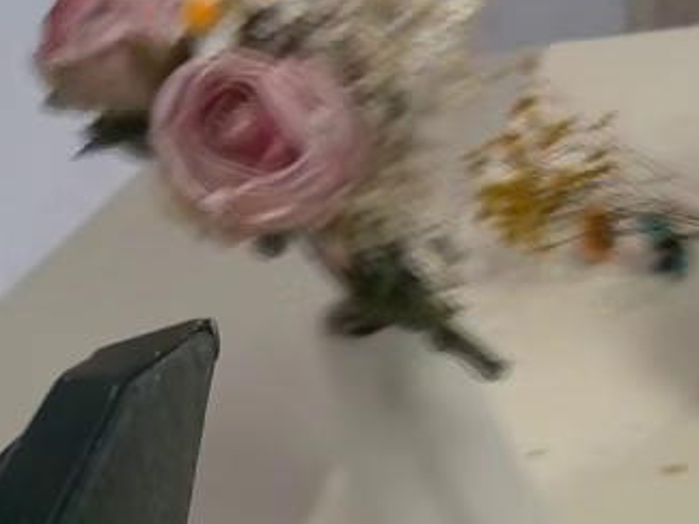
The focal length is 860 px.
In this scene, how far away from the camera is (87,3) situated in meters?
0.21

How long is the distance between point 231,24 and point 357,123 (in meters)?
0.04

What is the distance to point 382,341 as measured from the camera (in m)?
0.27

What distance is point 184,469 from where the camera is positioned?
0.09 meters

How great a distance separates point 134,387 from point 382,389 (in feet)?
0.66

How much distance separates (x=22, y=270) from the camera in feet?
2.44

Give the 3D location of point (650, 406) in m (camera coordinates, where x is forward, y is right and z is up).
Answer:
(0.406, 0.147, -0.071)

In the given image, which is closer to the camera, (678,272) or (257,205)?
(257,205)

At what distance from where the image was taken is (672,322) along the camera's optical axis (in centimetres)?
45.2

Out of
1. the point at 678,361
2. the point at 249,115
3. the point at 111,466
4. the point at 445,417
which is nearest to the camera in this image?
the point at 111,466

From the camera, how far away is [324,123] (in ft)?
0.67

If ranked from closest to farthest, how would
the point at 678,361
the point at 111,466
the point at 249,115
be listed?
the point at 111,466 → the point at 249,115 → the point at 678,361

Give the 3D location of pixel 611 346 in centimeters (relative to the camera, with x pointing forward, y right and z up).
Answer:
(45.1, 14.1, -4.5)

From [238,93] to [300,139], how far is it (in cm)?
1.8

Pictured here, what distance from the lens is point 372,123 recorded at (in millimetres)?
214

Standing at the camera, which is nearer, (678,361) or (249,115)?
(249,115)

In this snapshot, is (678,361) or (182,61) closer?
(182,61)

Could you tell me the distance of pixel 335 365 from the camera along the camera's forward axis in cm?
28.0

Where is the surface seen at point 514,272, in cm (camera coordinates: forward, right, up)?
(53.7, 10.5, -0.7)

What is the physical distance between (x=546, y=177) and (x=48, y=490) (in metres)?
0.45

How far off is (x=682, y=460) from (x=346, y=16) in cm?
26.9

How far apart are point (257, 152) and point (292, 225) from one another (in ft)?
0.07

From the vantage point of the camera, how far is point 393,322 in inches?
10.16
